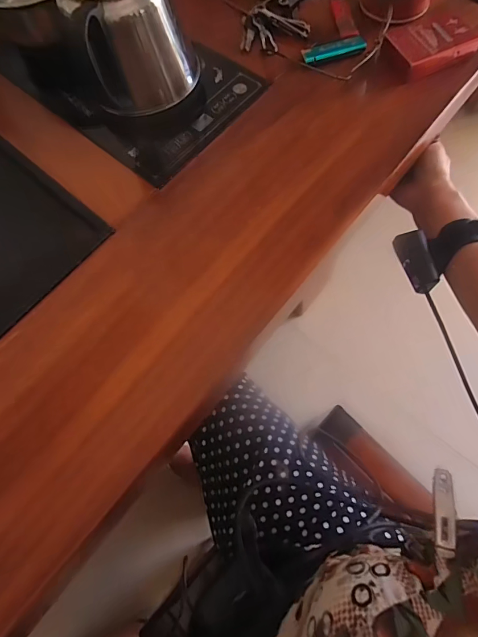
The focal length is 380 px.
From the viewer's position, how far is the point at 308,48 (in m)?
0.416

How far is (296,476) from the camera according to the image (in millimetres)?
487

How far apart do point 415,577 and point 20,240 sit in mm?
440

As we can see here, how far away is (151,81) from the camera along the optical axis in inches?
15.42

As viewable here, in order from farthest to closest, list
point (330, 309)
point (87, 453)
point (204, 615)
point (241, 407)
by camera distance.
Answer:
point (330, 309)
point (241, 407)
point (204, 615)
point (87, 453)

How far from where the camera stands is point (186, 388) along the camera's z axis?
333 mm

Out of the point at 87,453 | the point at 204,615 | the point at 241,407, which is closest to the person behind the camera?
the point at 87,453

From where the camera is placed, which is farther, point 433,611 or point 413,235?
point 413,235

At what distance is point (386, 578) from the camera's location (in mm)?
246

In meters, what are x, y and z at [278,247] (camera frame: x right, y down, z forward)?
(0.039, -0.071, 0.359)

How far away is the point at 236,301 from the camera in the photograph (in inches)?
13.78

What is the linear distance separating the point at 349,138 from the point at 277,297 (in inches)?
7.59

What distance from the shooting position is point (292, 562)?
0.409m

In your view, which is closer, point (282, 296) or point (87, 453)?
point (87, 453)

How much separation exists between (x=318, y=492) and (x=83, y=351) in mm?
320

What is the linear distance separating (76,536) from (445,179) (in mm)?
491

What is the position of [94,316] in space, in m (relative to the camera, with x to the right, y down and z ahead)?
(-0.128, -0.004, 0.347)

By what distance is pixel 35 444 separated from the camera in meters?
0.314

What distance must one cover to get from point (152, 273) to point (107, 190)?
0.376ft

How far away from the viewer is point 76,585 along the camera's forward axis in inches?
31.76

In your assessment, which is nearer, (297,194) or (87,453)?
(87,453)

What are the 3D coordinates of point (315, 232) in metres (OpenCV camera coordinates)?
(0.075, -0.084, 0.356)

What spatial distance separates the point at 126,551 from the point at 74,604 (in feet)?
0.361
